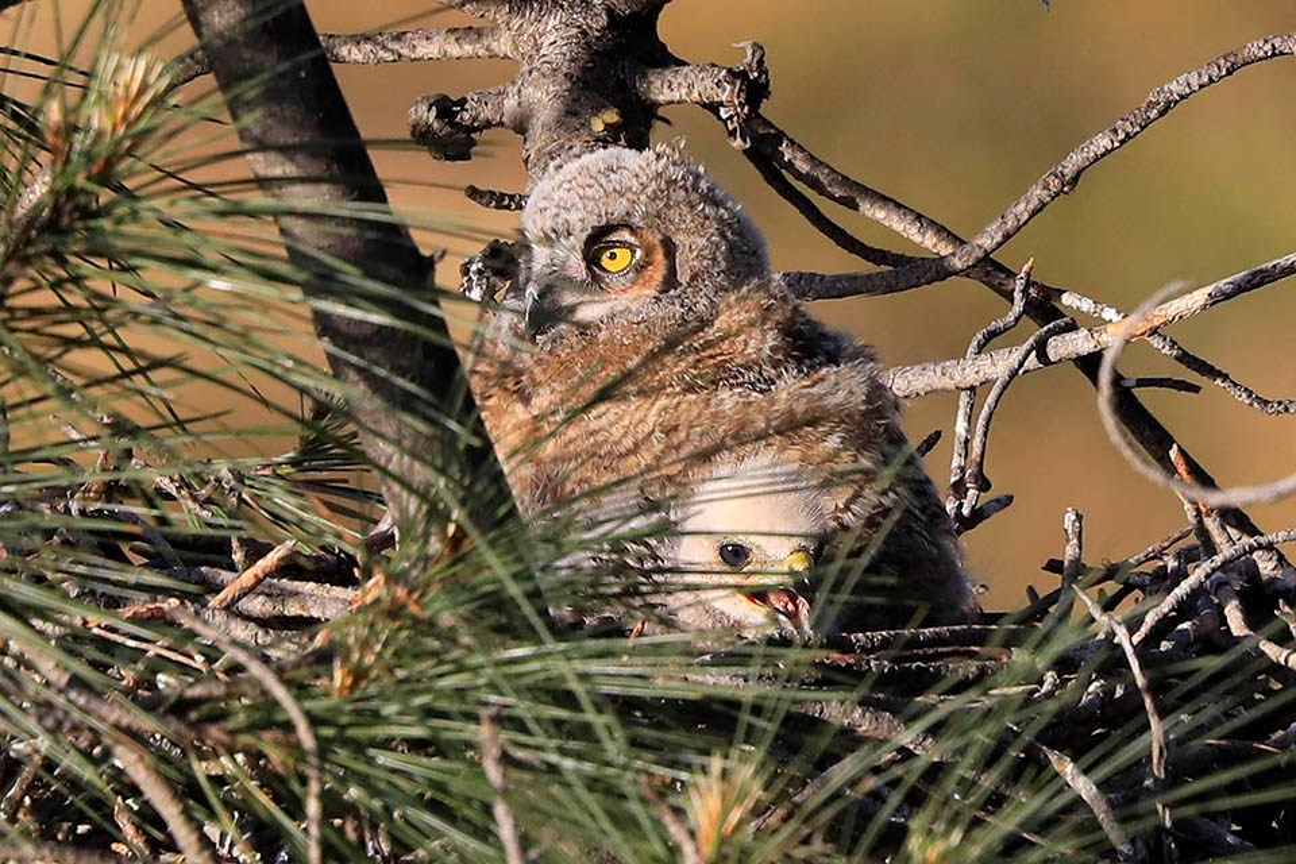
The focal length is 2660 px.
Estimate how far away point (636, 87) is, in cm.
112.6
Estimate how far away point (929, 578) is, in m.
0.988
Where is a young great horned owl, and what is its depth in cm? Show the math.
Location: (698, 380)
Opposite edges: (524, 226), (974, 602)
Size in the image = √((974 - 524)² + (602 - 226)²) = 586 px
Real size ≈ 22.0 cm
Depth = focal length · real size / size in the image = 2660 · 22.0 / 586 = 99.9 cm
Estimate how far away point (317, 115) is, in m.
0.730
